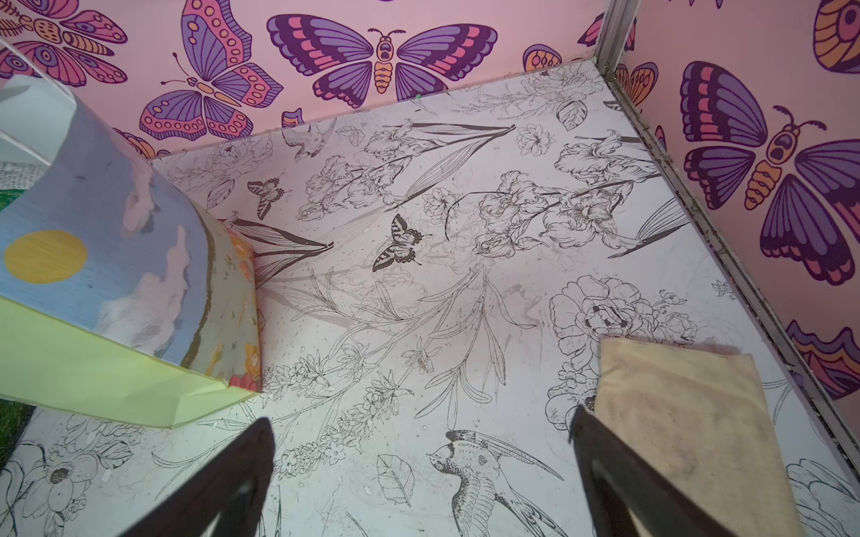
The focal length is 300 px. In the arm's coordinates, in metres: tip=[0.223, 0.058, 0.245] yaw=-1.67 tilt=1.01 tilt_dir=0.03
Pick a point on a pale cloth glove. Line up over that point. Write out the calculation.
Pale cloth glove: at (675, 419)
Where the gripper would land: (472, 450)
Gap right in the picture ≈ 0.183 m
Gap up in the picture ≈ 0.024 m
Picture right, in the arm's axes = (cos(yaw), sin(yaw)) = (cos(-1.67), sin(-1.67)) = (-0.099, -0.995)
Picture up, in the arm's axes = (-sin(yaw), cos(yaw)) = (0.995, -0.099)
Move = gap right × picture right + gap up × picture up = 0.183 × (-0.099, -0.995) + 0.024 × (0.995, -0.099) = (0.006, -0.184) m
New position = tip + move = (0.223, 0.058) + (0.006, -0.184) = (0.229, -0.126) m
Length of the move = √(0.006² + (-0.184)²) = 0.184 m
Already lined up (within 0.02 m)? 0.184 ≥ 0.02, so no
